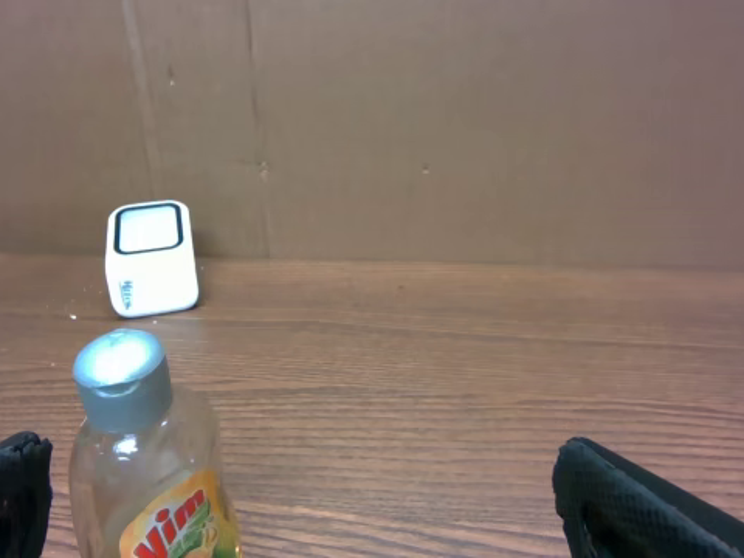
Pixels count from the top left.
Imagine walking toward the camera from a point far beyond both objects along its line of sight. Which would you reach second, the bottle at (x=152, y=512) or the white barcode scanner?
the bottle
Applying a synthetic depth-of-field filter focused right near the lens, which would lose more detail, the bottle at (x=152, y=512) or the white barcode scanner?
the white barcode scanner
